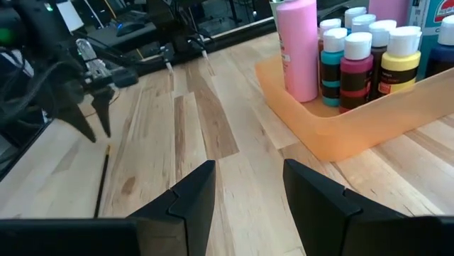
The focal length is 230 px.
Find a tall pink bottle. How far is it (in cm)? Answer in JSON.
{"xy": [296, 11], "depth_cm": 27.5}
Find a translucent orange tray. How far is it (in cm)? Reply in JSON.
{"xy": [336, 134], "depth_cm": 21.9}
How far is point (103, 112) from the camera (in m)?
0.354
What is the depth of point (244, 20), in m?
3.575
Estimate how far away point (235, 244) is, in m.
0.204
